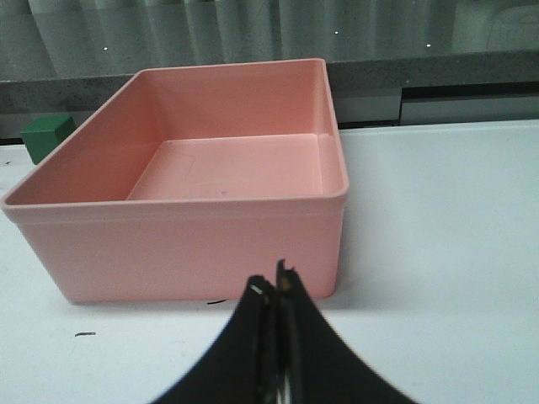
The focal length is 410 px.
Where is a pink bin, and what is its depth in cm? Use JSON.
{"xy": [205, 176], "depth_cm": 49.7}
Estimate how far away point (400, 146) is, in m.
0.530
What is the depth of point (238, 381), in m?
0.067
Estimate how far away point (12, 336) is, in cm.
32.1
